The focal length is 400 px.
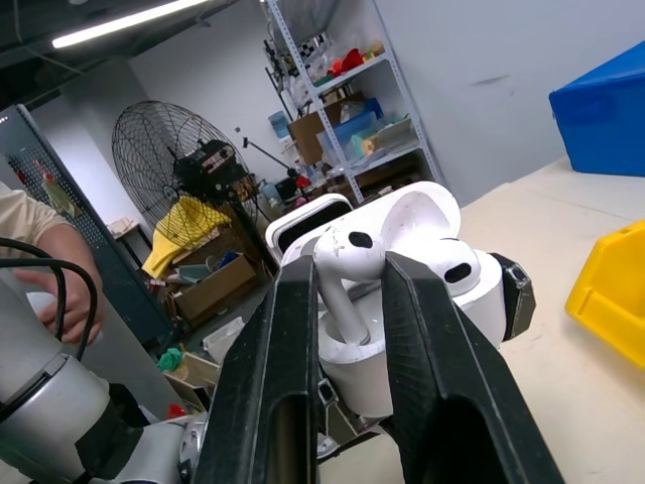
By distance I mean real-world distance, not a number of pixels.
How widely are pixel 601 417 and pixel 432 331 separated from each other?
0.890 feet

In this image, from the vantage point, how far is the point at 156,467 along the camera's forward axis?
26.5 cm

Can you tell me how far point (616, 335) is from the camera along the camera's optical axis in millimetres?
280

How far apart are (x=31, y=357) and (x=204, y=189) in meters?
0.915

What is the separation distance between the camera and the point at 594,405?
0.869 feet

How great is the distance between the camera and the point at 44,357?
0.811 ft

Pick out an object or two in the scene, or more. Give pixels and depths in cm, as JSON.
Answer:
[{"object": "earbud", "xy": [347, 272], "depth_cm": 9.6}]

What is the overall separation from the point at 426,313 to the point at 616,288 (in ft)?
1.045

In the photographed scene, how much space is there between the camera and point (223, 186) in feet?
3.744

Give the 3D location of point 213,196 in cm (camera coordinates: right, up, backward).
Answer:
(-30.2, 12.4, -113.5)

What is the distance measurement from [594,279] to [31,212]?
96.9 centimetres

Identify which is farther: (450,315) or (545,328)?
(545,328)

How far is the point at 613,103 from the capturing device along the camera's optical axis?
1.718 feet

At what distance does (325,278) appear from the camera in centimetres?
10.5

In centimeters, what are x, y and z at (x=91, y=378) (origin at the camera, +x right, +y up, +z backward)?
(-15.9, -9.7, -27.3)

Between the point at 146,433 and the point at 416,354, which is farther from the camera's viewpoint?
the point at 146,433

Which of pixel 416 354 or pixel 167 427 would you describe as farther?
pixel 167 427

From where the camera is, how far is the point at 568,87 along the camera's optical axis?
0.579 metres
